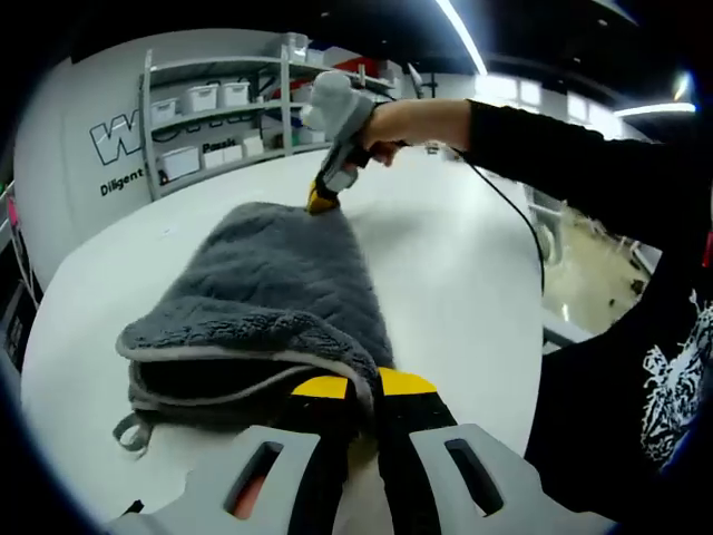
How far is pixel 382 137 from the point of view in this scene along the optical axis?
236 mm

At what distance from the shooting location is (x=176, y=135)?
5.120ft

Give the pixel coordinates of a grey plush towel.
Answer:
(262,284)

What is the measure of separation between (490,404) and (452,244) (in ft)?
0.680

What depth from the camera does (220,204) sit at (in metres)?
0.480

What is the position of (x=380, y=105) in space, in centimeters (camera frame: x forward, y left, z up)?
(22.3, -2.2, 18.4)

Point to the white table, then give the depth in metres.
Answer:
(446,268), 0.239 metres

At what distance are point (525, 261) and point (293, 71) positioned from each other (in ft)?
10.262

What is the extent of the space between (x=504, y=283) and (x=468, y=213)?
207 millimetres

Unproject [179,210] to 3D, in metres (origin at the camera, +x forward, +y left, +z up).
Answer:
(0.488, 0.486, 0.153)

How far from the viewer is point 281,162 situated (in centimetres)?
102.1

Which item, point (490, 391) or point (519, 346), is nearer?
point (490, 391)

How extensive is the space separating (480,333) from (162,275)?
14.42 inches

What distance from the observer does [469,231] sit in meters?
0.317

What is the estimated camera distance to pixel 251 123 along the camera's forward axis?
2.214 metres

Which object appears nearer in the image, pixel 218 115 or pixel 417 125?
pixel 417 125

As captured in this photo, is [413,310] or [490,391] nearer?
[490,391]

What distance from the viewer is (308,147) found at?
2.556m

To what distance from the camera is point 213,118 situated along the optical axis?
1.730 metres
